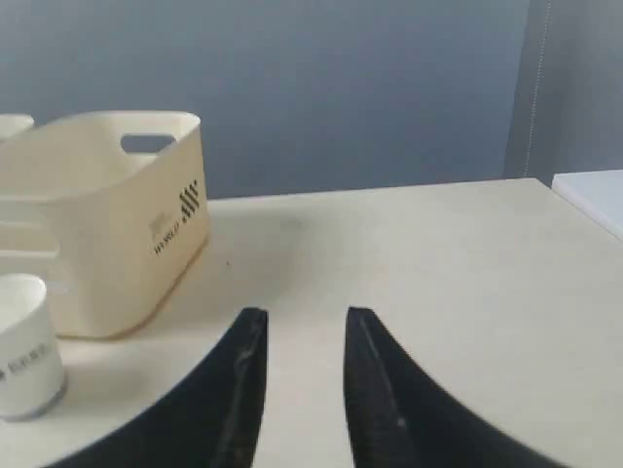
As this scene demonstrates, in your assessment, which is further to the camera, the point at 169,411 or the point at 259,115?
the point at 259,115

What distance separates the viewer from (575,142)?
2.867 feet

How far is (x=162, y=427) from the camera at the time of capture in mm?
68

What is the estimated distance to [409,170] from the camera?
992 millimetres

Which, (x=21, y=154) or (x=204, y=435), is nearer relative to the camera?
(x=204, y=435)

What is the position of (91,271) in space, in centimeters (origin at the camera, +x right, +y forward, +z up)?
(-18.1, 40.0, -4.8)

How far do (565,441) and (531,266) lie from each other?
21.8 cm

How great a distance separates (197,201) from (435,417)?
499mm

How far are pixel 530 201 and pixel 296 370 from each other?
16.48 inches

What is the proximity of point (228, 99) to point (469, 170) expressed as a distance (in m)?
0.51

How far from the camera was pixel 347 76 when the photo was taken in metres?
0.89

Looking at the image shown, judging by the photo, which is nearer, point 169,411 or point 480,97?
point 169,411

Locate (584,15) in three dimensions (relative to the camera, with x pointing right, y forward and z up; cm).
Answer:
(46.4, 82.0, 33.6)

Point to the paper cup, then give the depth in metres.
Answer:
(28, 345), 0.344 metres

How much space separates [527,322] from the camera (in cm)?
42.7

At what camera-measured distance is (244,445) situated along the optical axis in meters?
0.09

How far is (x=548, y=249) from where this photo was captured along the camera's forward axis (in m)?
0.53

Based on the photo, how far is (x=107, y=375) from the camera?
1.312 feet
